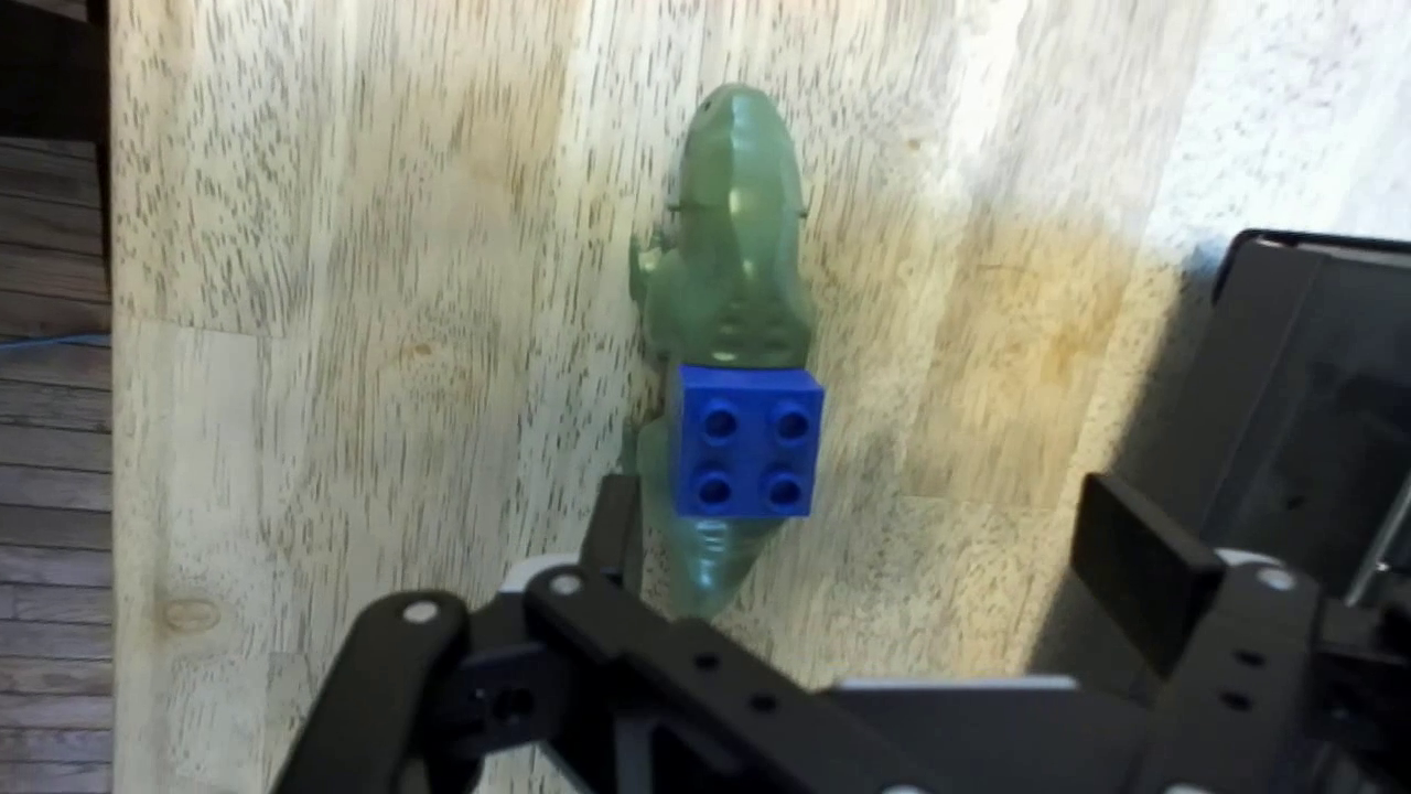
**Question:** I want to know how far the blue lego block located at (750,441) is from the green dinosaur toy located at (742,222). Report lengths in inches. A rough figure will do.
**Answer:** 2 inches.

